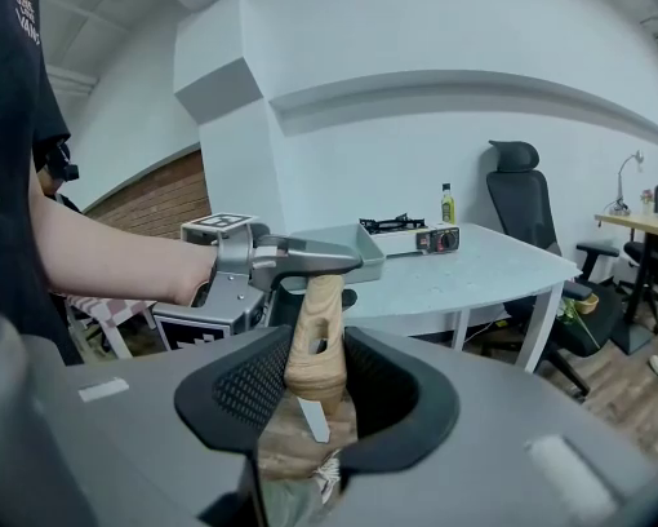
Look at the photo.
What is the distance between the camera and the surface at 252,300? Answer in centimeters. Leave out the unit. 13.5
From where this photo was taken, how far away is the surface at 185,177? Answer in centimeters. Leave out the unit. 100.4
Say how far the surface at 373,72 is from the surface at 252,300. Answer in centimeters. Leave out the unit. 94.5
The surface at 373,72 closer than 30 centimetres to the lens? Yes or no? No.
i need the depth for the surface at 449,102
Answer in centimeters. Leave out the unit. 67.7
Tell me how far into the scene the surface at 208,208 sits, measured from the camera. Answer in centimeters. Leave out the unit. 105.8
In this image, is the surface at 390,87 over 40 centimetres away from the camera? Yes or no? Yes.
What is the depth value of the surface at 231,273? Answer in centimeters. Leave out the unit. 14.7
